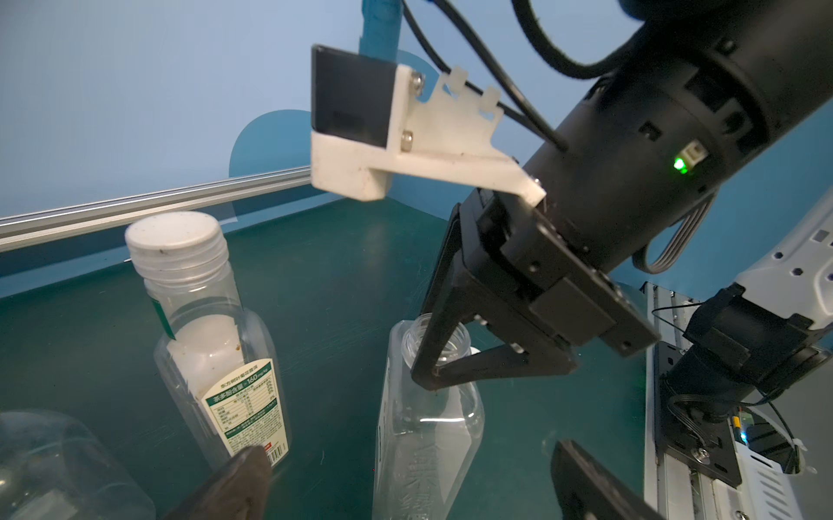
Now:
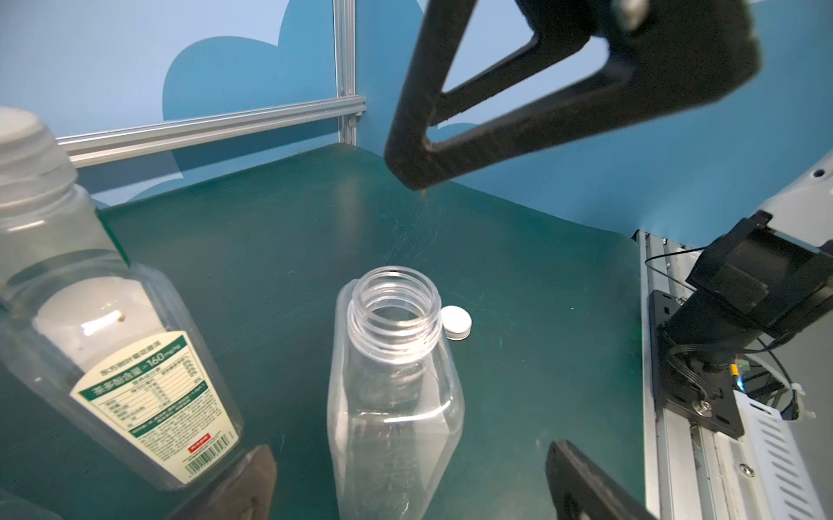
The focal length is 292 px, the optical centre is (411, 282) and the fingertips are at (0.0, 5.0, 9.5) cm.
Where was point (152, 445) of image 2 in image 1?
[235, 446]
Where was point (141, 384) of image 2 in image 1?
[240, 396]
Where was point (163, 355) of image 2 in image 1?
[257, 376]
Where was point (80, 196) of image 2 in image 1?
[228, 267]
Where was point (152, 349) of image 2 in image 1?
[252, 371]
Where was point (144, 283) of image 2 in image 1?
[249, 322]
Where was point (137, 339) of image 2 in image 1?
[245, 363]
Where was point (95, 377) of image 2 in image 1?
[217, 389]
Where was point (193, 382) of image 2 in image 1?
[269, 398]
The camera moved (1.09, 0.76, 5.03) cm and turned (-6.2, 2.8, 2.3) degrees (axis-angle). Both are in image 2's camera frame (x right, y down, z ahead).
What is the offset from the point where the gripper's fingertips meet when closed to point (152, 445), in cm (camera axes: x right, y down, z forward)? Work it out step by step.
Same point in image 1: (235, 446)
Lens distortion: small
Corrected for the turn = (235, 446) rotated by (6.2, -2.8, -2.3) degrees = (231, 418)
Parallax in x = 231 - 152 = 79 px
Pixels from centre = 231 - 411 = -180 px
Depth = (focal length * move right - pixels from centre * move ahead) / parallax = (292 * 1.09 - (-180) * 5.03) / 79 = (318.28 - (-905.4)) / 79 = 1223.68 / 79 = 15.5 cm
Right of the camera ≈ -13.8 cm
Down from the camera ≈ 8.1 cm
From the fingertips = (right, down, depth) - fingertips = (-13.8, 8.1, 15.5) - (0.0, 5.0, 9.5) = (-13.8, 3.1, 6.0) cm
Between the fingers? no
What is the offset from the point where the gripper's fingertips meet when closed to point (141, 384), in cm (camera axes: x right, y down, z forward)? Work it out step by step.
Same point in image 1: (240, 396)
Lens distortion: small
Corrected for the turn = (240, 396) rotated by (6.2, -2.8, -2.3) degrees = (231, 371)
Parallax in x = 231 - 141 = 90 px
Pixels from centre = 231 - 411 = -180 px
Depth = (focal length * move right - pixels from centre * move ahead) / parallax = (292 * 1.09 - (-180) * 5.03) / 90 = (318.28 - (-905.4)) / 90 = 1223.68 / 90 = 13.6 cm
Right of the camera ≈ -12.6 cm
Down from the camera ≈ 4.4 cm
From the fingertips = (right, down, depth) - fingertips = (-12.6, 4.4, 13.6) - (0.0, 5.0, 9.5) = (-12.6, -0.6, 4.1) cm
Between the fingers? no
